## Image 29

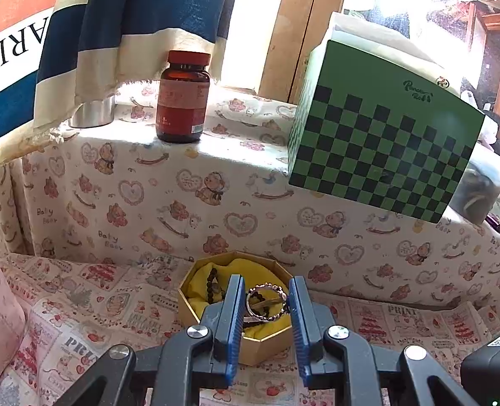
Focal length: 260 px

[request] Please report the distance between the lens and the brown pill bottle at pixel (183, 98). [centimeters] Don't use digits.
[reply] twenty-five centimetres
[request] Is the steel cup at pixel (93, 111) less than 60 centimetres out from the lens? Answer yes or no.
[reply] yes
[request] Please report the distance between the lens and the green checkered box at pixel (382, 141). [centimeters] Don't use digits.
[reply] twenty centimetres
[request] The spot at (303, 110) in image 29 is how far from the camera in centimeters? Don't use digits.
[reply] twenty-three centimetres
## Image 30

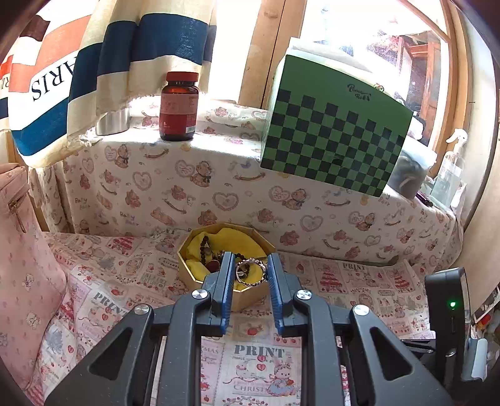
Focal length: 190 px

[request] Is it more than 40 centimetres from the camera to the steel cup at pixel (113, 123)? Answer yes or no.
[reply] no
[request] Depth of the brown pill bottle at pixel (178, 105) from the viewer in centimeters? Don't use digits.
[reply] twenty-two centimetres
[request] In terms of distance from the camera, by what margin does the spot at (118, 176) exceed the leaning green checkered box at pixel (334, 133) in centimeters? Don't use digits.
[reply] seven centimetres
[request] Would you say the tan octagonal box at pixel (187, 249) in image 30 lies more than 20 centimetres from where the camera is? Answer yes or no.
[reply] yes
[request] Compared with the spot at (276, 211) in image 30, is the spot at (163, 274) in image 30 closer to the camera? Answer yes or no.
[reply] yes
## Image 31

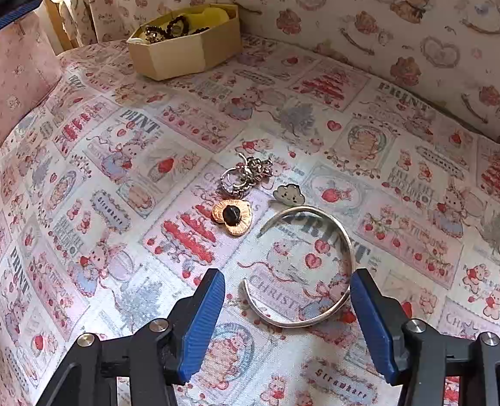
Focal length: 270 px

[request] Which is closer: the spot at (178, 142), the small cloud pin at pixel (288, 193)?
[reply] the small cloud pin at pixel (288, 193)
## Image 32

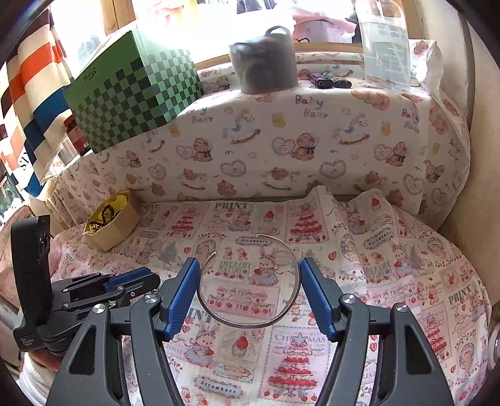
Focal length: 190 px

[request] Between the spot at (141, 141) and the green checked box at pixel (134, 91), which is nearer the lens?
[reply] the green checked box at pixel (134, 91)
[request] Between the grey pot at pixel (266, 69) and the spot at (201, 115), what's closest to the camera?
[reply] the grey pot at pixel (266, 69)
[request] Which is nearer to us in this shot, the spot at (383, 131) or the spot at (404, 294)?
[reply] the spot at (404, 294)
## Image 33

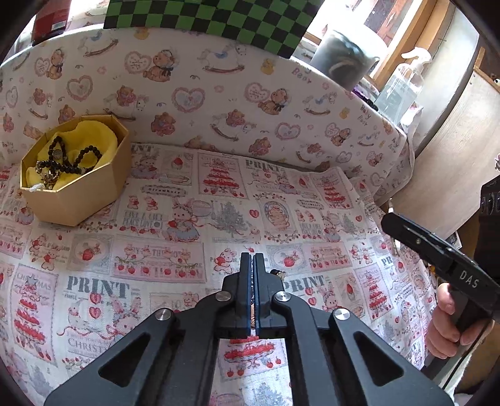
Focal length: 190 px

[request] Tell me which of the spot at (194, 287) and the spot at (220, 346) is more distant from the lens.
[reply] the spot at (194, 287)
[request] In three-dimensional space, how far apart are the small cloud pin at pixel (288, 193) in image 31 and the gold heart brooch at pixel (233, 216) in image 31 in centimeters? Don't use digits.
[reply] four centimetres
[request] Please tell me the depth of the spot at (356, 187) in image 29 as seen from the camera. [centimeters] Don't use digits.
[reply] twenty-two centimetres
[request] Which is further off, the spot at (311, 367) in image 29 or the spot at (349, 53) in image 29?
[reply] the spot at (349, 53) in image 29
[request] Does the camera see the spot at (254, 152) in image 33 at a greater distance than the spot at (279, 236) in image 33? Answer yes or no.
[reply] yes
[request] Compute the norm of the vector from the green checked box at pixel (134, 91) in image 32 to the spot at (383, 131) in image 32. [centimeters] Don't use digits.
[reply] thirty centimetres
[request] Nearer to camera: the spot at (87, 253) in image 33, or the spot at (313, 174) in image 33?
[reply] the spot at (87, 253) in image 33
